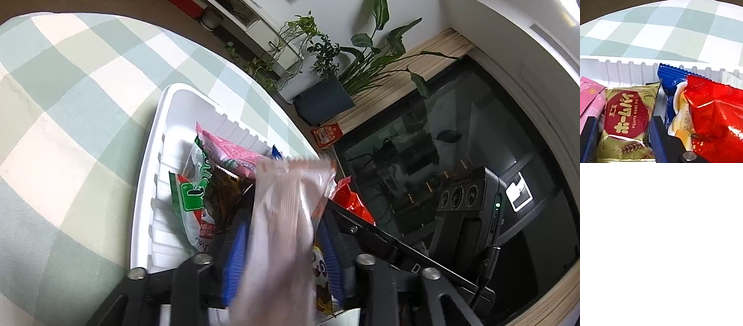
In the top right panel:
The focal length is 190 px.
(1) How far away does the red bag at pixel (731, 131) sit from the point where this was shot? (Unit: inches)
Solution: 3.6
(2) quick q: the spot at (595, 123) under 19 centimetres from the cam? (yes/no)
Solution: Yes
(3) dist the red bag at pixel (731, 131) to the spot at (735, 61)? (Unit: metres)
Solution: 0.142
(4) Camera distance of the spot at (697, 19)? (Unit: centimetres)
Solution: 27.5
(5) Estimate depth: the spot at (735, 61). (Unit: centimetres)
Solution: 21.3
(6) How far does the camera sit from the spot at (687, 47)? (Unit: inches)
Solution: 9.4
